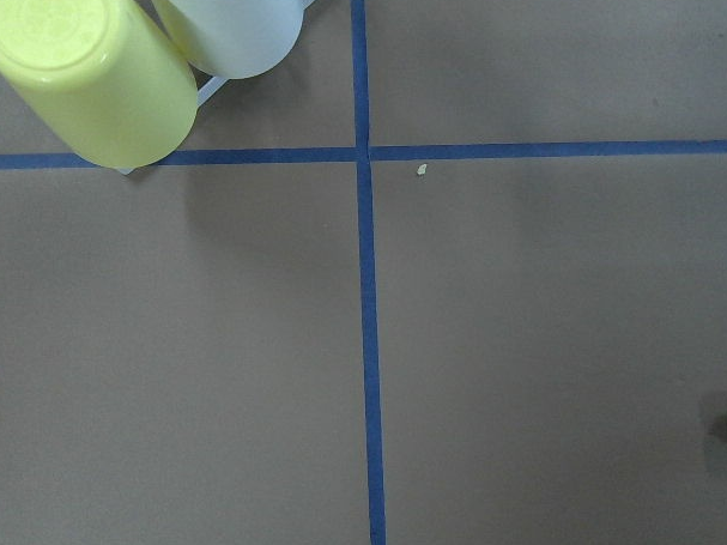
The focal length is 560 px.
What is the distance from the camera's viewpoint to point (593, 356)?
365 millimetres

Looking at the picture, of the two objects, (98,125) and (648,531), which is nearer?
(98,125)

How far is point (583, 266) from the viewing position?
0.370m

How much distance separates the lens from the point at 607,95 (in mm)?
382

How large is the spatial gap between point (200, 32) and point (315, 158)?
126 millimetres

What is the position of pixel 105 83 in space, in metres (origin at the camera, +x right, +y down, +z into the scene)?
(-0.101, -0.075, 0.220)

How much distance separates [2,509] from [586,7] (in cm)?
50.4

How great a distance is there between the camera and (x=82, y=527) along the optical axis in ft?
1.128

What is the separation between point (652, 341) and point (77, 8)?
0.369m

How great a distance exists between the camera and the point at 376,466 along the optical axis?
35.4cm

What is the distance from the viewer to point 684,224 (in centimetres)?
37.5

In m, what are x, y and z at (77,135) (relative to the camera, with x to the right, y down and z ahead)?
(-0.129, -0.061, 0.251)

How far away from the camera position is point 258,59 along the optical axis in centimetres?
28.4

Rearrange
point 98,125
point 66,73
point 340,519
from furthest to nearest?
point 340,519
point 98,125
point 66,73

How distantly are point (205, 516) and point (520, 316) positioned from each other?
0.777 feet

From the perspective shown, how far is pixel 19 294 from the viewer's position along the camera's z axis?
0.355 m

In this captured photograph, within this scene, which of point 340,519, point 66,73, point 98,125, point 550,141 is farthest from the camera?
point 550,141

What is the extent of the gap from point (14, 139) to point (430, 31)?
28.4 centimetres

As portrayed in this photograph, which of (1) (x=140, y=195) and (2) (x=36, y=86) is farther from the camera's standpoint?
(1) (x=140, y=195)

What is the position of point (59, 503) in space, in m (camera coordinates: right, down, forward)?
(-0.188, 0.143, 0.345)

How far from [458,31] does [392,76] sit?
5.6 centimetres

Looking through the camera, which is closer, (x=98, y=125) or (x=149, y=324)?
(x=98, y=125)

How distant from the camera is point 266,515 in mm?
349
